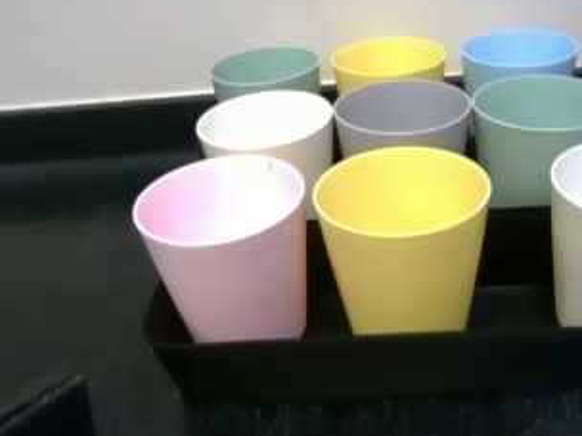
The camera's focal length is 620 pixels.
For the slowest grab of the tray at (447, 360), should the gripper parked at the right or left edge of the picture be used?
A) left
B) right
A)
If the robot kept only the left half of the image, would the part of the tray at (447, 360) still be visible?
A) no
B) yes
A)
